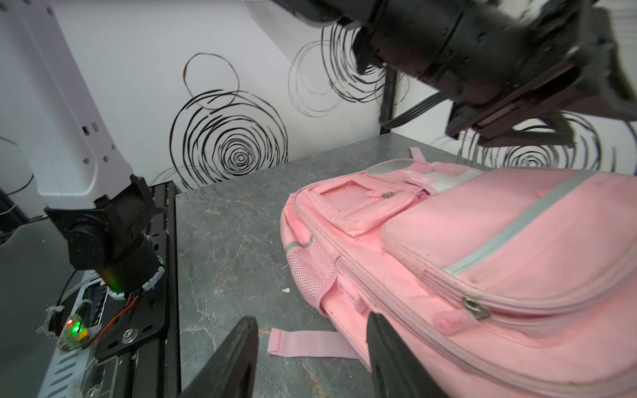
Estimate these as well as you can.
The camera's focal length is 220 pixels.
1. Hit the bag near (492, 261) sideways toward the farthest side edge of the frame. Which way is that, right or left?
left
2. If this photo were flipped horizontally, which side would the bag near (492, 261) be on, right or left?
left
